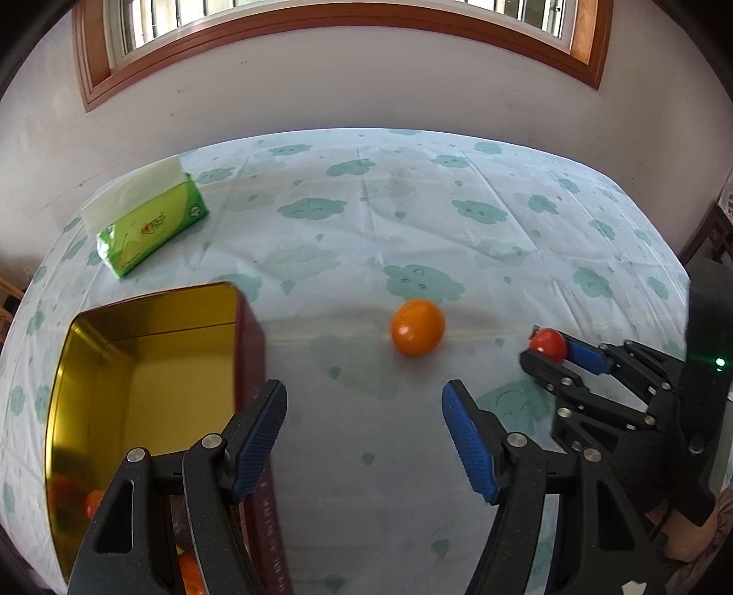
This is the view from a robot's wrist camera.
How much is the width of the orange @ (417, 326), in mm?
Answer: It's about 35 millimetres across.
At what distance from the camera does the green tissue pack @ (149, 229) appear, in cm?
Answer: 22.5 centimetres from the camera.
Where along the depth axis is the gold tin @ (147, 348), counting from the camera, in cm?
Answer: Close to 18.2 centimetres.
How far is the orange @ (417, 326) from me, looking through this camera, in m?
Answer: The camera is 0.171 metres from the orange @ (417, 326).
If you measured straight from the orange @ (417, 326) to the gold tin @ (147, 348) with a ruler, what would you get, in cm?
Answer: 21.4 centimetres or so.
